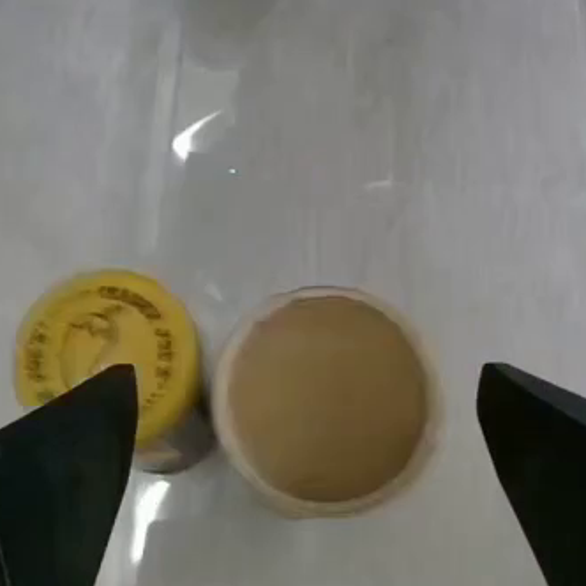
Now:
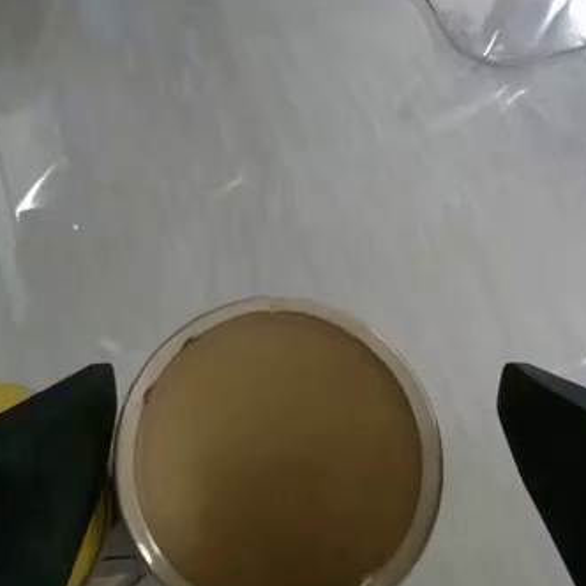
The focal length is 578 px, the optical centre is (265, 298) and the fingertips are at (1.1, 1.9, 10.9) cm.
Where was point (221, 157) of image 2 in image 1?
[371, 162]
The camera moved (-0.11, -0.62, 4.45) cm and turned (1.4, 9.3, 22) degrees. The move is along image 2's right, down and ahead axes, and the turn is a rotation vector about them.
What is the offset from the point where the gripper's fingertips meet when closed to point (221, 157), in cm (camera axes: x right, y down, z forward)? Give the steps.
Match in image 1: (371, 162)
Lens distortion: small, but the shift is too small to rely on once the turn is undone
Estimated depth ≈ 25.5 cm
Right of the camera = (x - centre x) · depth / focal length = (221 - 265) · 25.5 / 578 = -1.9 cm
Down from the camera = (y - centre y) · depth / focal length = (157 - 298) · 25.5 / 578 = -6.2 cm
Offset = (right, down, depth) - fingertips = (-1.9, -6.2, 25.5) - (1.1, 1.9, 10.9) = (-3.0, -8.1, 14.6) cm
Between the fingers? no
